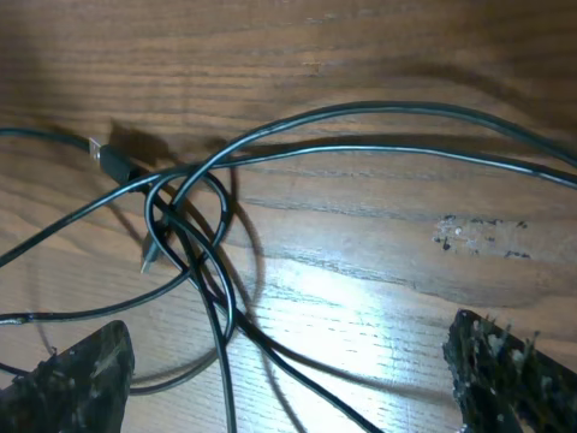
Which lies at the greater depth: the surface at <12, 260> or the surface at <43, 83>?
Answer: surface at <12, 260>
Compute the depth of the surface at <239, 284> in camera coordinates. Give it in meters. Leave out the unit.
Answer: 0.210
Which is closer to where the photo was taken from, the surface at <363, 383> or the surface at <548, 297>?
Answer: surface at <548, 297>
From this vantage point, how far off is the surface at <362, 280>? Give it in meters. Leave out the unit.
Answer: 0.187
